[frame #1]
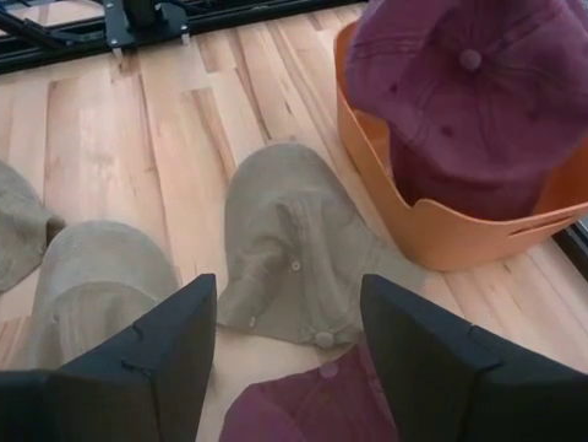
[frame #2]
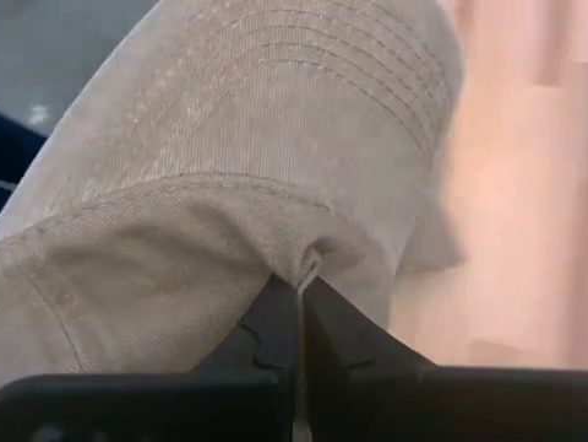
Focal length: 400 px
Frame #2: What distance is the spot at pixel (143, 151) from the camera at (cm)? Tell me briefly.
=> 10.6 cm from the camera.
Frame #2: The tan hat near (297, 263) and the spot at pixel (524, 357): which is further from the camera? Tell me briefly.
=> The spot at pixel (524, 357) is further away.
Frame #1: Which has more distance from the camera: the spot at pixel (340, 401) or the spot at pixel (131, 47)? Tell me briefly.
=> The spot at pixel (131, 47), by depth.
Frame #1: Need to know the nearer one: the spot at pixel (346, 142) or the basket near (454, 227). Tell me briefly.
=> It looks like the basket near (454, 227) is nearer.
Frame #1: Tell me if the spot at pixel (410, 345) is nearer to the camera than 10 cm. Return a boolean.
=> true
